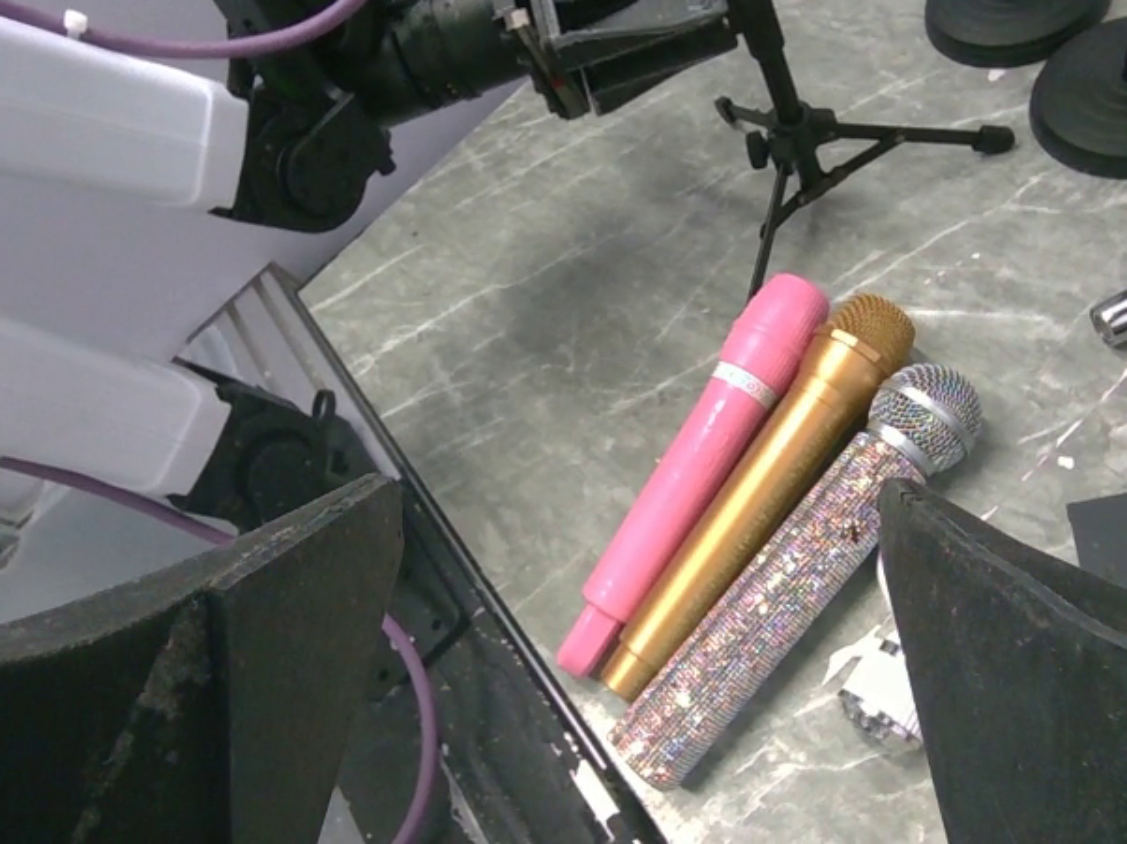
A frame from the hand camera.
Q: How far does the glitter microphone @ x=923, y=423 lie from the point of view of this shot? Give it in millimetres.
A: 369 millimetres
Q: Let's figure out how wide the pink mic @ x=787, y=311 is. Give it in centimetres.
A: 3.3 centimetres
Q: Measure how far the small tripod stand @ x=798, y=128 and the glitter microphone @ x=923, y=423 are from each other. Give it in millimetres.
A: 179 millimetres
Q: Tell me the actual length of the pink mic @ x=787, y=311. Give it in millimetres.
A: 234 millimetres
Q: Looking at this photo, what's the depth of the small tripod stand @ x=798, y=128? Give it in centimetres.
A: 44.0 centimetres
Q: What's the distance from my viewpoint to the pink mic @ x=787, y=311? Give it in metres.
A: 0.425 metres
